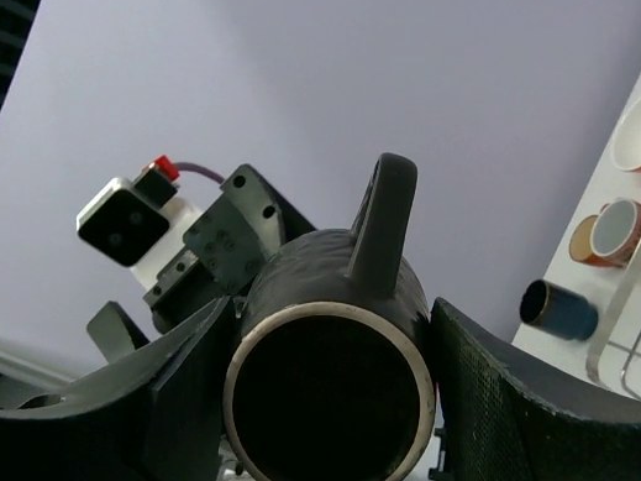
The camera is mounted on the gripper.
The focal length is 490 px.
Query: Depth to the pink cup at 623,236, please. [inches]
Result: roughly 19.5 inches
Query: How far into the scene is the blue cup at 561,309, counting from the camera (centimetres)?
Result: roughly 59.7 centimetres
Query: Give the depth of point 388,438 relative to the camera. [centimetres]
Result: roughly 12.3 centimetres
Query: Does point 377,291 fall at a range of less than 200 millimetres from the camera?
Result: yep
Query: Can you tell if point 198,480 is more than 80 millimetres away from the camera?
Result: yep
